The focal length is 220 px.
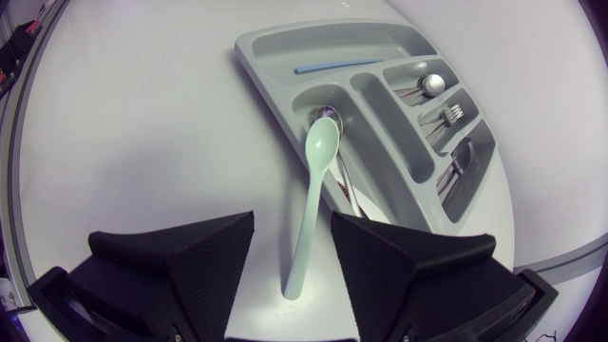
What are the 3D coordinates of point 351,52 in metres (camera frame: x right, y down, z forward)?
(0.084, -0.159, 0.284)

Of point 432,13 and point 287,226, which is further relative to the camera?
point 432,13

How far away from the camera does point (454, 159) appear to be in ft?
0.857

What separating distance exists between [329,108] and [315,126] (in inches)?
1.67

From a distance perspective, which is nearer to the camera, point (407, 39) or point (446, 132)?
point (446, 132)

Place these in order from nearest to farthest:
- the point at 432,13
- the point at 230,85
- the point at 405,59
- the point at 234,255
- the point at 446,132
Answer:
the point at 234,255
the point at 230,85
the point at 405,59
the point at 446,132
the point at 432,13

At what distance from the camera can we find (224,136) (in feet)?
0.588

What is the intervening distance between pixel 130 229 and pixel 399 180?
0.227 meters

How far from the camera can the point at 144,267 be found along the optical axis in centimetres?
3.9

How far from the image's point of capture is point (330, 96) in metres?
0.196

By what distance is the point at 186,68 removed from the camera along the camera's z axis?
0.633 feet

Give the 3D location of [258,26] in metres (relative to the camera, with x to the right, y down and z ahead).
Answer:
(-0.050, -0.183, 0.252)

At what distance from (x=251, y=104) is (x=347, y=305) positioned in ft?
0.669

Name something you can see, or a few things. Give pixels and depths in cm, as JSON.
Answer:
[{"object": "organizer", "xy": [313, 47], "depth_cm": 25.0}, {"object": "mint spoon", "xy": [309, 203], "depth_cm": 14.7}]

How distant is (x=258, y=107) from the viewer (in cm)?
20.0

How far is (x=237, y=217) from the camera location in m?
0.094

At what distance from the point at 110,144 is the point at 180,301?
0.174 m

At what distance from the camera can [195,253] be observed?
0.173ft
